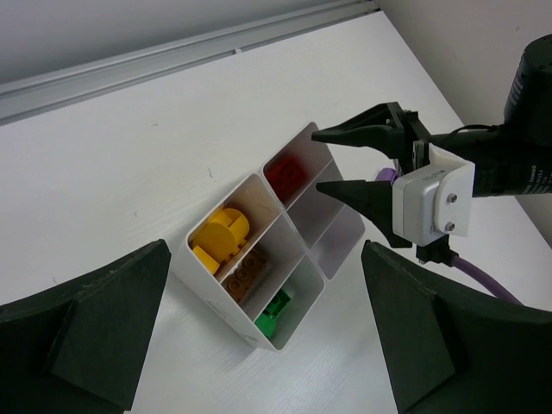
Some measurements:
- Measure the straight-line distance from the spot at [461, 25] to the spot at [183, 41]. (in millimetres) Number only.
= 555
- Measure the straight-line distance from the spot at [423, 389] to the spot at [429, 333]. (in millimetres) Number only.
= 17
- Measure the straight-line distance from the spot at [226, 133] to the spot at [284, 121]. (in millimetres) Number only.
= 98
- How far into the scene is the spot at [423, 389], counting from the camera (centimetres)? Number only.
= 8.8
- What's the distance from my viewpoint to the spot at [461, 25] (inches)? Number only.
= 26.7
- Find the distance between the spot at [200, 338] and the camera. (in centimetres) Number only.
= 37.2
